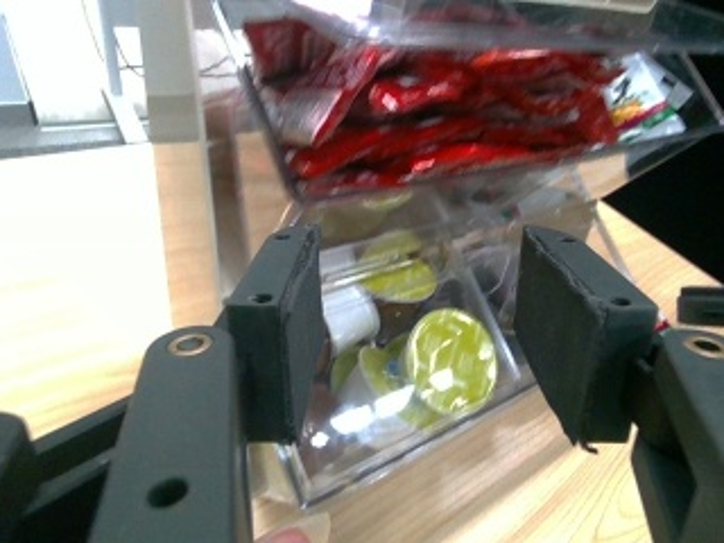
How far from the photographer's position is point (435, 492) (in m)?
0.289

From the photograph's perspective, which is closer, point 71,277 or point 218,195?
point 218,195

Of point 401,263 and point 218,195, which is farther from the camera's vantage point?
point 401,263

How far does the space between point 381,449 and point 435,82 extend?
0.161m

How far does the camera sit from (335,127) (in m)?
0.127

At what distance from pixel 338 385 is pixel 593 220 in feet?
0.722

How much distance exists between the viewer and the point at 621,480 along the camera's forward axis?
1.032 feet

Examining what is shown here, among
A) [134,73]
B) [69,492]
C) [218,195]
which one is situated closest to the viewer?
[69,492]

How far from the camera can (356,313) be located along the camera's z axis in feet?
0.859

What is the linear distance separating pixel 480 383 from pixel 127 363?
0.220 meters

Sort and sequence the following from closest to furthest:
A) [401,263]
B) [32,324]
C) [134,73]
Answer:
[401,263], [32,324], [134,73]

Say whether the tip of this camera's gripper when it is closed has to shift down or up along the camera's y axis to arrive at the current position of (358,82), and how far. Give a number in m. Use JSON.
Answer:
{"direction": "up", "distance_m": 0.047}

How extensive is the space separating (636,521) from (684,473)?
290 mm

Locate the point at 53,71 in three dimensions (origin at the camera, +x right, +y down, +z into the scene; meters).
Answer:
(-1.141, -0.743, 1.873)

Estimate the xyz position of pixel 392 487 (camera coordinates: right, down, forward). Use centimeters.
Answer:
(1.8, 12.7, 28.7)

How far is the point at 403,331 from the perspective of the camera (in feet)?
0.859

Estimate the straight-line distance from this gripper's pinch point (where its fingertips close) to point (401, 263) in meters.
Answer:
0.170

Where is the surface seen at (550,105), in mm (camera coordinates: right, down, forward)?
(62, -55, 158)

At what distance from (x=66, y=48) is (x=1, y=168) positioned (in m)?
2.001

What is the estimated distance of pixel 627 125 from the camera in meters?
0.257

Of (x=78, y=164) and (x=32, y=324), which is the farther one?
(x=78, y=164)

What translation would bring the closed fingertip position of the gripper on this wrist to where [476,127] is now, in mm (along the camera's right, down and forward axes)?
(19, -46, 37)

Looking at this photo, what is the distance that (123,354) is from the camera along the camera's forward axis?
0.323 m

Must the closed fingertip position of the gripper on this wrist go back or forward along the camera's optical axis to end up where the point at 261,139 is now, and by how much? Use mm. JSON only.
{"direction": "forward", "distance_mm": 26}

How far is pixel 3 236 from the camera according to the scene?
1.239 ft

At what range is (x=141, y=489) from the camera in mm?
52

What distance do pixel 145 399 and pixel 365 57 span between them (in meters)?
0.090
